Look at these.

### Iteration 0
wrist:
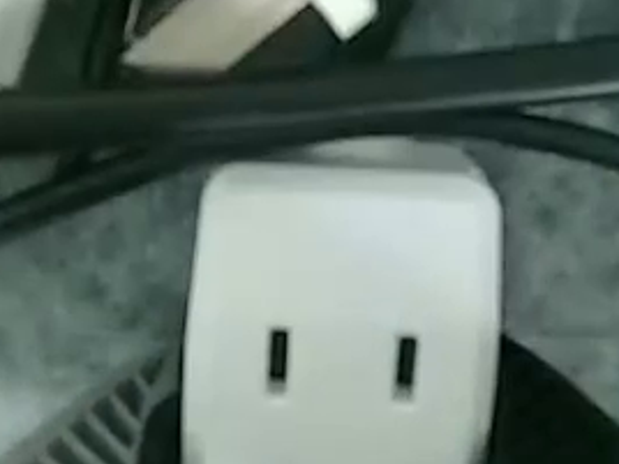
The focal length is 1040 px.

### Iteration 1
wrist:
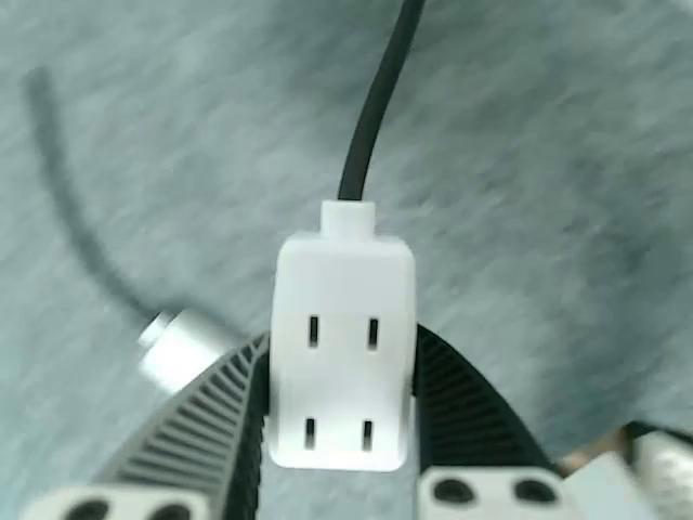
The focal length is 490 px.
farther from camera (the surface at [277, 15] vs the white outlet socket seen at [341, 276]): surface at [277, 15]
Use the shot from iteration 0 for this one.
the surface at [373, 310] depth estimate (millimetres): 104
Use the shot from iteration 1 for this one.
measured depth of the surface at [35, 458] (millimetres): 289
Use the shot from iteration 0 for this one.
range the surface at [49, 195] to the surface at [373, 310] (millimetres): 38
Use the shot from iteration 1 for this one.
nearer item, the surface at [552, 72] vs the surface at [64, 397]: surface at [552, 72]
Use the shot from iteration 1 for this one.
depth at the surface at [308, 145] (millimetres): 213
